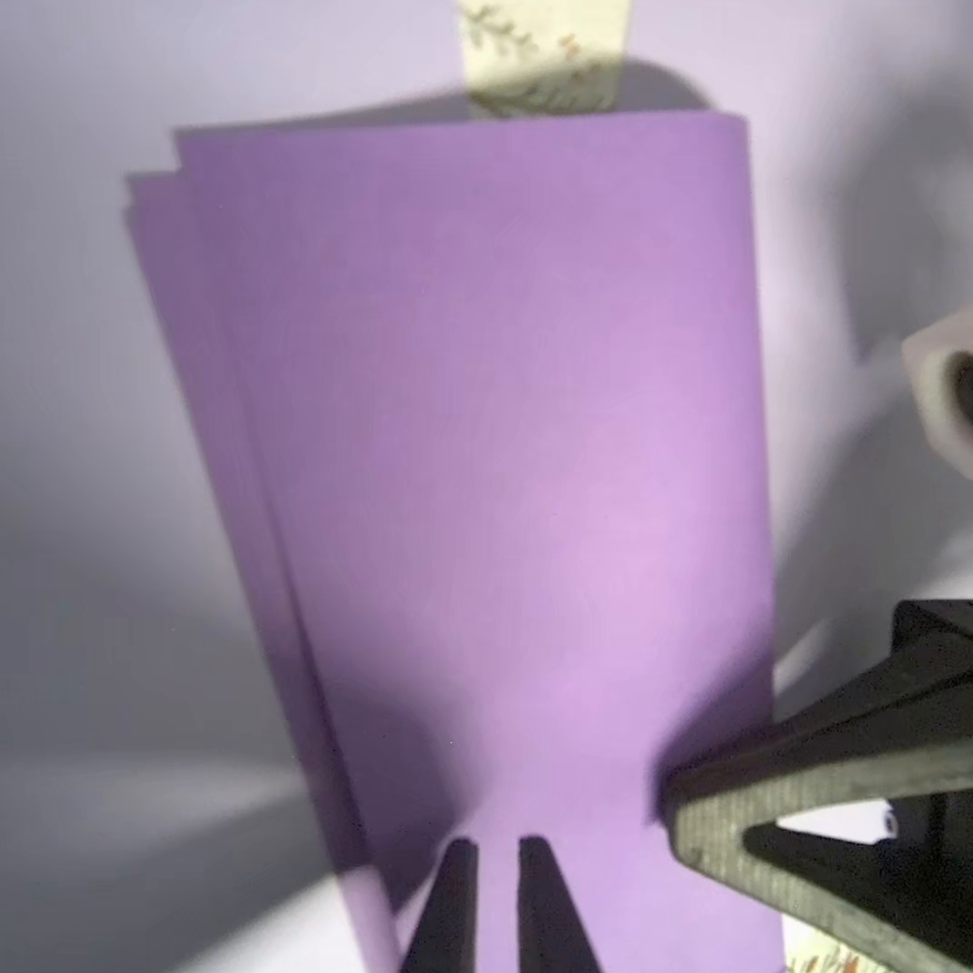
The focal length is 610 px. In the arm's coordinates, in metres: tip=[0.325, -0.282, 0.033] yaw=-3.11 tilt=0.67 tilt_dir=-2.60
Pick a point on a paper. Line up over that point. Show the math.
Paper: pixel (479, 297)
Spot straight below the gripper: (446, 817)
Gap right in the image ~ 0.004 m
Gap up in the image ~ 0.081 m
Image right, in the arm's axes = (cos(yaw), sin(yaw)) = (cos(-3.11), sin(-3.11)) = (-1.000, -0.032)
Image up, in the arm's axes = (-sin(yaw), cos(yaw)) = (0.032, -1.000)
Move = gap right * image right + gap up * image up = 0.004 * (-1.000, -0.032) + 0.081 * (0.032, -1.000) = (-0.001, -0.081) m
Target = tip + move = (0.325, -0.282) + (-0.001, -0.081) = (0.324, -0.363) m
Length of the move = sqrt((-0.001)**2 + (-0.081)**2) = 0.081 m
Lined up to begin with (within 0.02 m)? 0.081 >= 0.02, so no
